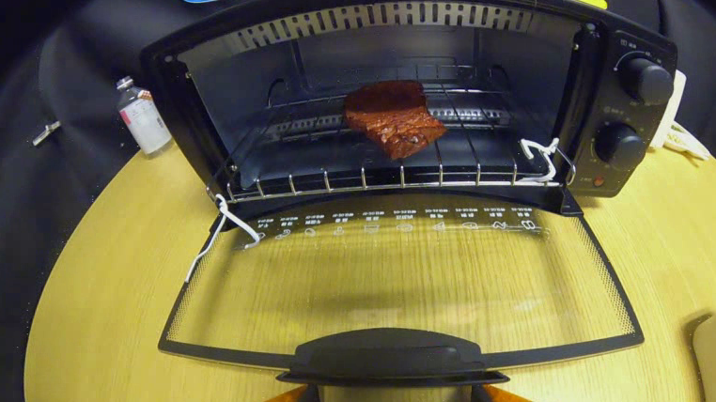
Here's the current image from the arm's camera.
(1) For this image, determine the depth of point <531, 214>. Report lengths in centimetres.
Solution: 21.8cm.
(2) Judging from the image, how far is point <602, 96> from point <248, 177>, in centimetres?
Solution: 25.9cm.
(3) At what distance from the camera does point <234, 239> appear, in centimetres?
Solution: 24.7cm.
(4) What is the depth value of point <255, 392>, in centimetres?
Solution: 14.0cm.
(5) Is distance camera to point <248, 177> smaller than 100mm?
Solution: No.
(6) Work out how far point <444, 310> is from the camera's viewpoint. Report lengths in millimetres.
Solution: 165mm.
